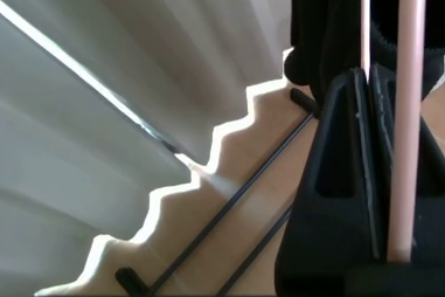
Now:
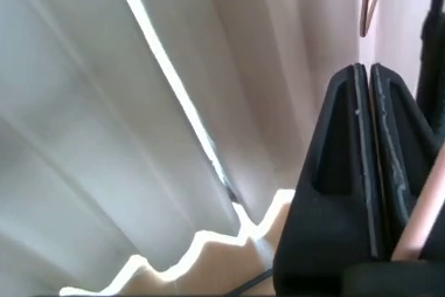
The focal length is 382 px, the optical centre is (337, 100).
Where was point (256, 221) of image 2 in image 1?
[203, 162]
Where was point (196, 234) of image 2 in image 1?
[151, 194]
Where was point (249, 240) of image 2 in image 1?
[203, 180]
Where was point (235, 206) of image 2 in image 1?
[178, 156]
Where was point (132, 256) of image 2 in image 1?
[95, 238]
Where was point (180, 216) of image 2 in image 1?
[127, 184]
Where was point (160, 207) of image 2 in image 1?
[102, 182]
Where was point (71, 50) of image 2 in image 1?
out of view
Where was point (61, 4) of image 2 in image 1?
out of view
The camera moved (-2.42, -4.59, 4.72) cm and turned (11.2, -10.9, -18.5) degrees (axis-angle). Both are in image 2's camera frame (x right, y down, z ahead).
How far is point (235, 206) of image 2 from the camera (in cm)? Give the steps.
Match in image 1: (178, 156)
Lens distortion: small
Corrected for the turn = (178, 156) rotated by (-11.2, 10.9, 18.5) degrees = (232, 187)
Disparity in y = 187 - 206 = -19 px
Pixels from centre = 187 - 100 = 87 px
Depth = (focal length · move down - pixels from centre · move ahead) / disparity = (382 · (-4.59) - 87 · 4.72) / (-19) = (-1753.38 - 410.64) / (-19) = -2164.02 / (-19) = 113.9 cm
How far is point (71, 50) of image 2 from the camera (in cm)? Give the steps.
Match in image 1: out of view, so can't triangulate
Depth by eye ≈ 61.7 cm
